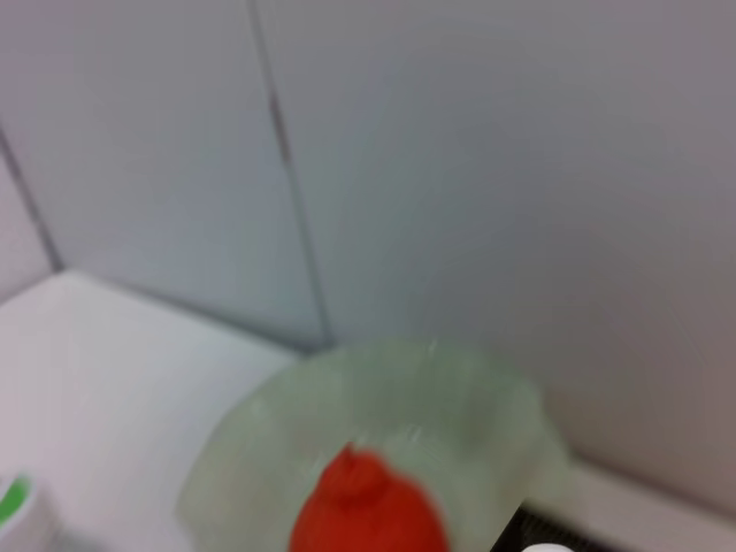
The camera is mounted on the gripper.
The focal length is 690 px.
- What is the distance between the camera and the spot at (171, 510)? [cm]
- Estimated at 47.3 cm.
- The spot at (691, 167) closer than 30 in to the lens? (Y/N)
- Y.
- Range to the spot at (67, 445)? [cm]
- About 54.8 cm from the camera.
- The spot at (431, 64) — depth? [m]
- 0.376 m or so.
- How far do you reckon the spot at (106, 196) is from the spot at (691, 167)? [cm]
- Roughly 50.4 cm in a straight line.
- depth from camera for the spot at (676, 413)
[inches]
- It's 15.4 in away.
